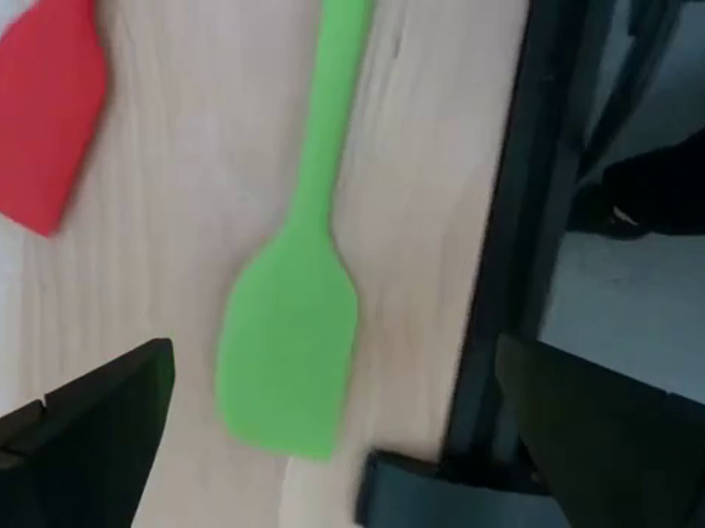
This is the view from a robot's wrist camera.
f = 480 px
If a waterline drawn on the image rose steadily from its bottom edge, which of the red spatula near <34, 119> or the green spatula near <287, 338> would it reach first?
the green spatula
Reading across the image the way English is read, which one comes earlier, the red spatula near <34, 119> or the green spatula near <287, 338>?
the red spatula
After rotating the image 180 degrees, would the green spatula near <287, 338> be shown lower than the red spatula near <34, 119>?
no
If the camera turned away from the red spatula near <34, 119> by mistake, from which edge of the view would the red spatula near <34, 119> leave, left or right?
left
